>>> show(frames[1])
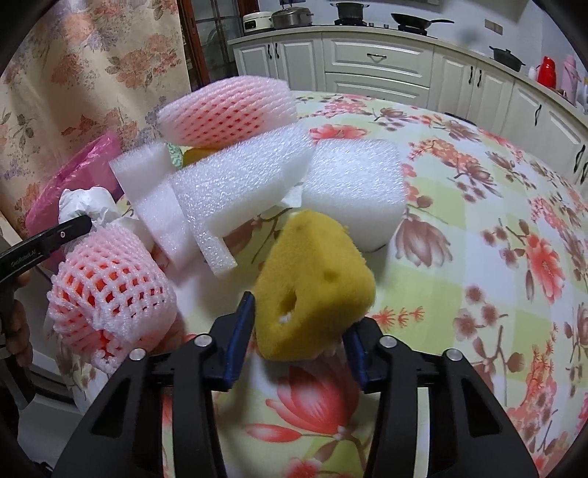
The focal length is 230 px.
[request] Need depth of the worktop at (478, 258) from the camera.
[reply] 0.136 m.
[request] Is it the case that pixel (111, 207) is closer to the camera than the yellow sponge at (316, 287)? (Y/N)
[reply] N.
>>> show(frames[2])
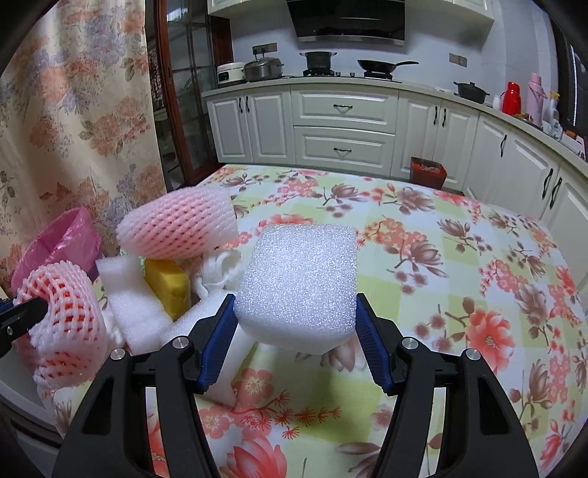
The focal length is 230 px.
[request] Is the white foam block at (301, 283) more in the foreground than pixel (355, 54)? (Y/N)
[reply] Y.
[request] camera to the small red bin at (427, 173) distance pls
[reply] 1.188 m.
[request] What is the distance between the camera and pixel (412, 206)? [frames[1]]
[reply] 0.174 m.
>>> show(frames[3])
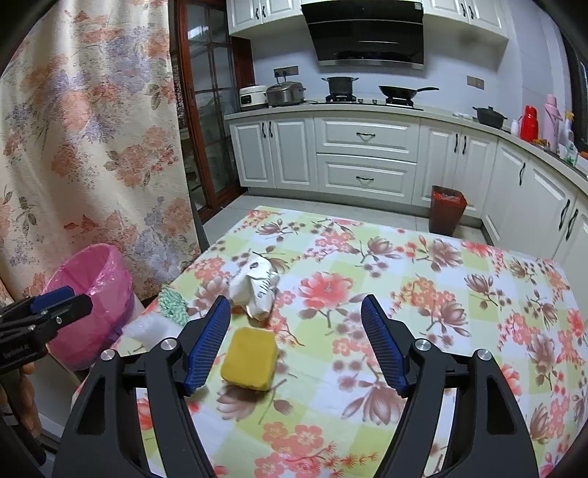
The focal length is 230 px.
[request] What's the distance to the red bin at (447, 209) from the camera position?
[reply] 1.192 m.
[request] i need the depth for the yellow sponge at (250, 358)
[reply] 0.206 m.
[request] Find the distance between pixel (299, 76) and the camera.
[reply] 1.690 m.
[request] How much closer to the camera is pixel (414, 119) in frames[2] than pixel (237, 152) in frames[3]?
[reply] 0.652 m.
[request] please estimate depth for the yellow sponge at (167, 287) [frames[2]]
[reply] 0.181 m.
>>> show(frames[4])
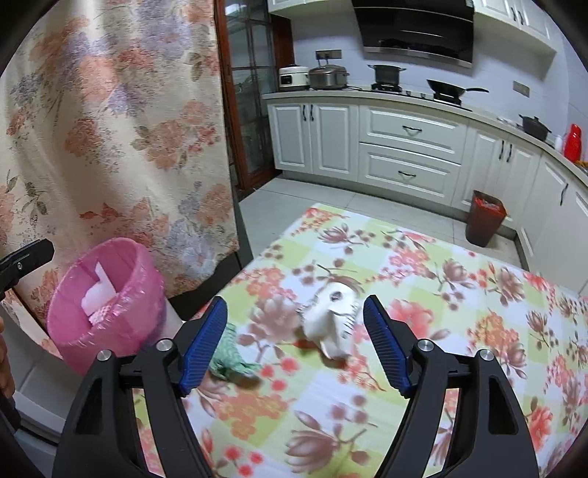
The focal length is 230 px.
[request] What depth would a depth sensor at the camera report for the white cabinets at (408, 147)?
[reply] 1.253 m.
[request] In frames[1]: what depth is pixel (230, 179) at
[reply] 0.113 m.
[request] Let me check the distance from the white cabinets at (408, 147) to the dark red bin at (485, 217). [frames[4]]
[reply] 0.672 m.
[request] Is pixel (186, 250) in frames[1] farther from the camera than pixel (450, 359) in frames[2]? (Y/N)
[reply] Y.
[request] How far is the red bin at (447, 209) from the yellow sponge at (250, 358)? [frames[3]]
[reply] 1.444 m.
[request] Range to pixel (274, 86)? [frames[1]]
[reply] 0.171 m.
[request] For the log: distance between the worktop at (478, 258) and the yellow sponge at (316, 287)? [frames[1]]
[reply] 0.150 m.
